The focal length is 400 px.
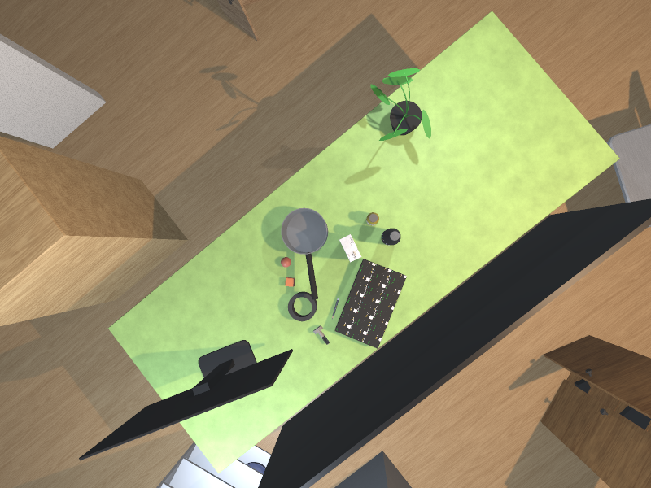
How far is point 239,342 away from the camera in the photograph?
1557 mm

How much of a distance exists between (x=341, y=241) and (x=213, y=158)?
1.372m

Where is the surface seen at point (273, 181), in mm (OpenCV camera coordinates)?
(-307, -370, 2368)

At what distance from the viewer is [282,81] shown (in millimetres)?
2367

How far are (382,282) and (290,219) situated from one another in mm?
427

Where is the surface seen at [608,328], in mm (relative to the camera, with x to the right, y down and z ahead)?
(1580, 470, 2224)

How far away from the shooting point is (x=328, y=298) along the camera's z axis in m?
1.543

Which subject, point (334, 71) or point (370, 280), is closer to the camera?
point (370, 280)

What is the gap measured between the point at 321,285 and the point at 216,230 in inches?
42.83

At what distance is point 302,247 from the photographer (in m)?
1.547

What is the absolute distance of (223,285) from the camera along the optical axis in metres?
1.574

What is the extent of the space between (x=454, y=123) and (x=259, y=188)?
124.2 centimetres

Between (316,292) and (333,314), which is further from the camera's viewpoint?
(333,314)

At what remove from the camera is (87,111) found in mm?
2404

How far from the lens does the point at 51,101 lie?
7.087 feet

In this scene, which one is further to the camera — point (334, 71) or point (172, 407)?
point (334, 71)

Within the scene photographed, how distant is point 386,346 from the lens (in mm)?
2261
